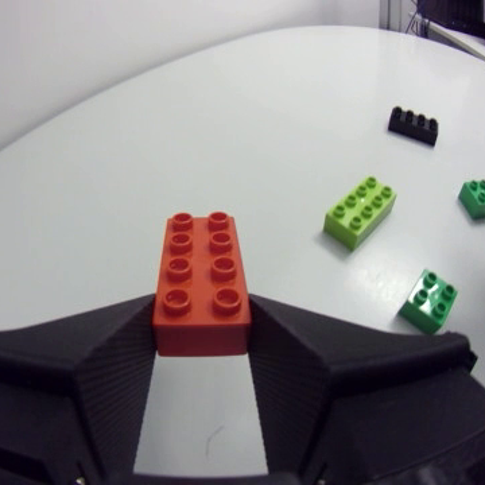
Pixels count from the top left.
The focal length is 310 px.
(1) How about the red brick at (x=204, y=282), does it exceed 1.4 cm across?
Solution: yes
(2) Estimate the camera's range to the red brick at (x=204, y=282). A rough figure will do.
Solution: 4 in, roughly.
